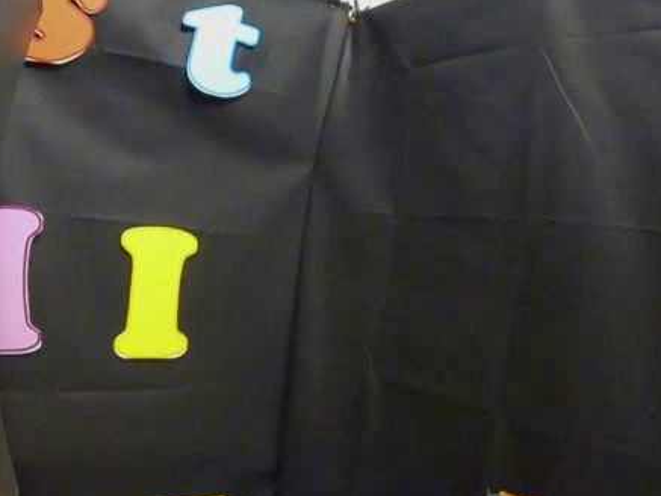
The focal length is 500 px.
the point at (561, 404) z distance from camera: 62.3 centimeters
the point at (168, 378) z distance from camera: 94.2 centimeters
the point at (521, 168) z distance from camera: 75.5 centimeters
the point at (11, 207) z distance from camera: 75.7 centimeters
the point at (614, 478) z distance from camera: 52.8 centimeters
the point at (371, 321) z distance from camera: 95.4 centimeters
